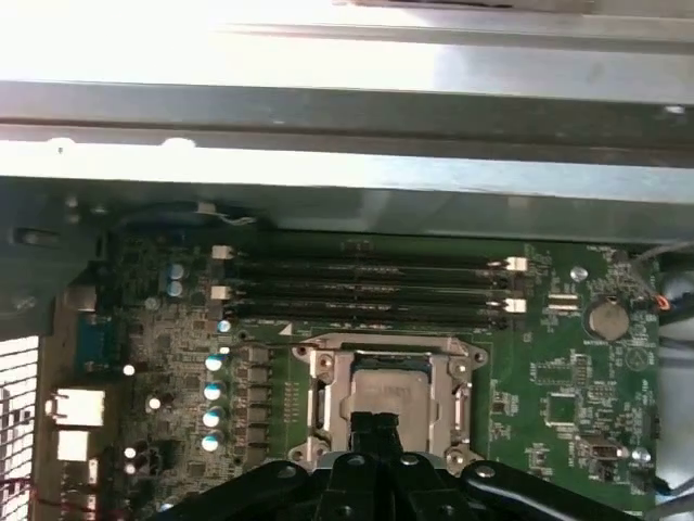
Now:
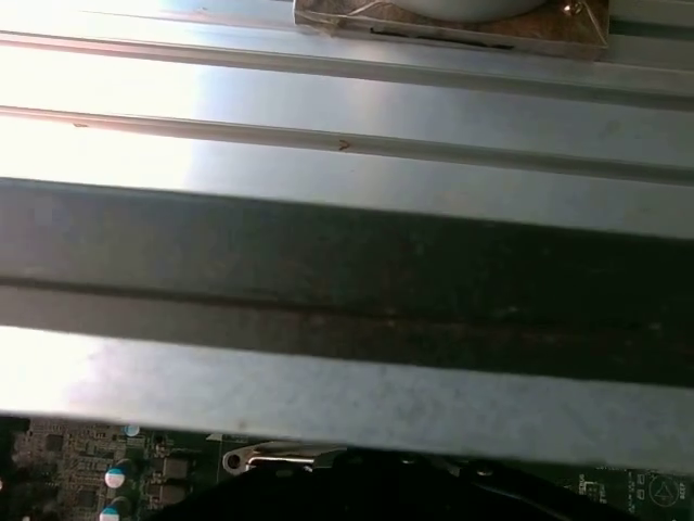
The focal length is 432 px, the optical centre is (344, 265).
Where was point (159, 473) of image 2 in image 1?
[245, 361]
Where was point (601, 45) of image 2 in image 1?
[588, 1]
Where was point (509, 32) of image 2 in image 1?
out of view
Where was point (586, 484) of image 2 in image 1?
[576, 356]
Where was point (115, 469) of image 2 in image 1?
[213, 357]
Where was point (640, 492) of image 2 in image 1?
[618, 360]
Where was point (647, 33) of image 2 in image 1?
out of view
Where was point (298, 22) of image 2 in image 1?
out of view
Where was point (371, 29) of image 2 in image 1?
out of view
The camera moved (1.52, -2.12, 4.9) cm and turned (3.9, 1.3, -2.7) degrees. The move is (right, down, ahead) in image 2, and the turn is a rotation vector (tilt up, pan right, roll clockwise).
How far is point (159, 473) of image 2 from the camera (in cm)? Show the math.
In image 1: (245, 361)
Lens distortion: small
Corrected for the turn = (245, 361) rotated by (-3.9, -1.3, 2.7) degrees = (228, 388)
Disparity in y = 388 - 473 = -85 px
Pixels from centre = 388 - 265 = 123 px
Depth = (focal length * move down - pixels from centre * move ahead) / disparity = (432 * (-2.12) - 123 * 4.9) / (-85) = (-915.84 - 602.7) / (-85) = -1518.54 / (-85) = 17.9 cm
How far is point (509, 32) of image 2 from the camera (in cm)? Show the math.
In image 1: out of view, so can't triangulate
Depth ~ 21.3 cm
